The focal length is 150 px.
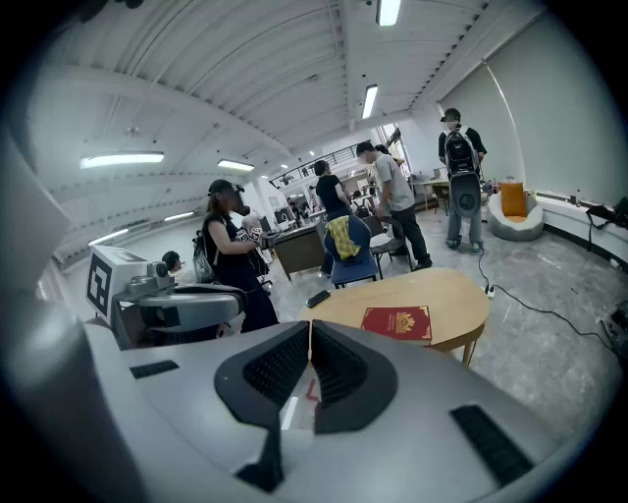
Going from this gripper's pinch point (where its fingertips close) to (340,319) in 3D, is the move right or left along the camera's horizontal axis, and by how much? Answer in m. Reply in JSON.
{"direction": "right", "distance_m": 0.139}

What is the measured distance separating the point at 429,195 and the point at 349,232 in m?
3.54

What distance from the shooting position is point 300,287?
2.29m

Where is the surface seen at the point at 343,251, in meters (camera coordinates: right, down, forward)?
(0.282, 0.021, 1.420)

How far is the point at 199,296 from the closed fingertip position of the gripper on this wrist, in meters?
0.10

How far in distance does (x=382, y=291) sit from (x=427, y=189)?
3.96m

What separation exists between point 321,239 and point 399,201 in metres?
1.19

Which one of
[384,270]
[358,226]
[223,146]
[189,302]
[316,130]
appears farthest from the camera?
[316,130]

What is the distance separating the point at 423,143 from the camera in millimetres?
3134

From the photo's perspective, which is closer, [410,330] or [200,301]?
[200,301]

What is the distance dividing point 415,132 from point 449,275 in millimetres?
4978

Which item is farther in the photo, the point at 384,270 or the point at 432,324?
the point at 384,270

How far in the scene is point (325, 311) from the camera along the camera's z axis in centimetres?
83.0

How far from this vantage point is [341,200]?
1805 mm

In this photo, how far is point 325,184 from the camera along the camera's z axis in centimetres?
178.3

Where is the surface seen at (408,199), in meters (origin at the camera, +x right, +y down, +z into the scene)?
(1.006, -0.536, 1.393)

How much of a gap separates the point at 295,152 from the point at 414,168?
393.4cm

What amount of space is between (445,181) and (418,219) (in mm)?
1011

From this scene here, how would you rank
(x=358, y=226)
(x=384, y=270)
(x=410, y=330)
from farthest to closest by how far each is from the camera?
(x=384, y=270) → (x=358, y=226) → (x=410, y=330)

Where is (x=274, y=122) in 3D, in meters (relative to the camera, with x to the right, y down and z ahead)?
(-0.811, -2.553, 2.375)

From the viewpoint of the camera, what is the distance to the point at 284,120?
2428mm

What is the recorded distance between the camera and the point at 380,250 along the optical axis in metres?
1.46

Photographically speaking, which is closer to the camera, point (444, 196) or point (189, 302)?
point (189, 302)

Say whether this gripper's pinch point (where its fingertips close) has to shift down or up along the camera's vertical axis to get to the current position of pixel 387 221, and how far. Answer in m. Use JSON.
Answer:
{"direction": "up", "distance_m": 0.381}

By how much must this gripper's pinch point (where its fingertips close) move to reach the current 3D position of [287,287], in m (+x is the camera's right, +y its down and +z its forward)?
(-0.461, 0.579, 2.325)

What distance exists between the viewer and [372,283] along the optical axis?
0.91 m

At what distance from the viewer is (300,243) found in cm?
233.3
